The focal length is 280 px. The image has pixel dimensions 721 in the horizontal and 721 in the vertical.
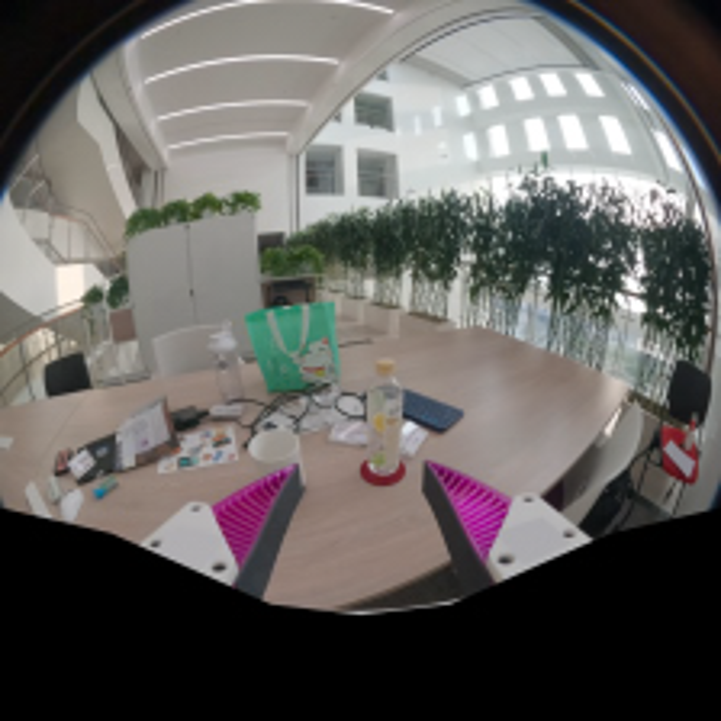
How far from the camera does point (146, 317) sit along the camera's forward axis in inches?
94.46

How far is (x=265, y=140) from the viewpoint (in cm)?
652.7

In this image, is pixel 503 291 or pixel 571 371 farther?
pixel 503 291

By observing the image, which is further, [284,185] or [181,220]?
[284,185]

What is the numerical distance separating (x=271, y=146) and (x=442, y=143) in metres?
5.389

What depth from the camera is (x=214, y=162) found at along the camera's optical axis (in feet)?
19.993

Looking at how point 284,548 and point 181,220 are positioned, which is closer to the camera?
point 284,548

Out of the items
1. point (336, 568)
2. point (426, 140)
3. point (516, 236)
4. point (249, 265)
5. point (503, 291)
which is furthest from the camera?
point (426, 140)

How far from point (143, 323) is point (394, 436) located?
317.0 centimetres

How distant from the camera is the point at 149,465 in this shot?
488mm

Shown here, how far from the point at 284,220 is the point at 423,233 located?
6.330 m

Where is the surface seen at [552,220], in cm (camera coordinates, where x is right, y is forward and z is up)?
(157.7, 169.4, 114.5)

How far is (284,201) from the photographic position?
757.9cm

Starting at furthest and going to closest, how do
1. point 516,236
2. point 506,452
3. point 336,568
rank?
point 516,236, point 506,452, point 336,568

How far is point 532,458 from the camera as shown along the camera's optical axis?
496 mm

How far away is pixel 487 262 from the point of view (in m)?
2.547

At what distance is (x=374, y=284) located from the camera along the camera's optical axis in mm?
4050

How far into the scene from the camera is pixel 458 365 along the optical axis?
3.309 ft

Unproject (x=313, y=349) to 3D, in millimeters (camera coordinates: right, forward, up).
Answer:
(-139, 826, 30)

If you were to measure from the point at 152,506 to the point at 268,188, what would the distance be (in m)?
9.168

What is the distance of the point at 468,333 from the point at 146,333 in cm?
314.0

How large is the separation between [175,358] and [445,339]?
126.9cm

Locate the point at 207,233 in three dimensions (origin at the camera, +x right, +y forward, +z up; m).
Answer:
(-1.635, 2.458, 1.343)
